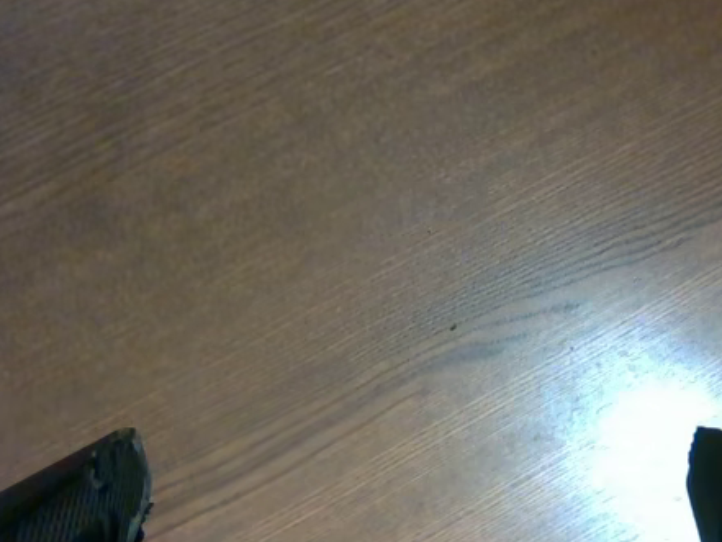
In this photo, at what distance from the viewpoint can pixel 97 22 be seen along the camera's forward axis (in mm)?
257

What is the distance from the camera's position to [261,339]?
273mm

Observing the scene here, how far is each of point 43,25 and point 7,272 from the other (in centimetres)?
11.7

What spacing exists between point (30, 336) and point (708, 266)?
1.169 feet

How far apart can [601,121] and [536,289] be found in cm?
9.7

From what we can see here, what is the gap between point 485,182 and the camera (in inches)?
10.76

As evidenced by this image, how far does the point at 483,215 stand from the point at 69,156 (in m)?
0.204

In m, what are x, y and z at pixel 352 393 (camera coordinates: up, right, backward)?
(-0.064, -0.003, -0.278)

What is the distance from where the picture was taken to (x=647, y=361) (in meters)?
0.286

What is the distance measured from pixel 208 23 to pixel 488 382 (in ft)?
0.752

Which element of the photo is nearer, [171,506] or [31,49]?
[31,49]

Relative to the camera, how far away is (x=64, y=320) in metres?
0.267

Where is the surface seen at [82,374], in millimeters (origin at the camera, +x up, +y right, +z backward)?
(-50, -134, -269)

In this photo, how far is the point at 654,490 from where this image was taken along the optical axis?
29.3 centimetres

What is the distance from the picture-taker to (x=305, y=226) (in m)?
0.270

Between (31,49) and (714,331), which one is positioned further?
(714,331)

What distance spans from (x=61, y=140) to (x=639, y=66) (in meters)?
0.296

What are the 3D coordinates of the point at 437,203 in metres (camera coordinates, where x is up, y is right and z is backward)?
(0.035, 0.040, -0.273)

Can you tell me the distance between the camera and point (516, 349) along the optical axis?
0.281m

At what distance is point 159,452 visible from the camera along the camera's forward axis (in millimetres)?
274

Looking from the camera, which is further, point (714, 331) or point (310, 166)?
point (714, 331)
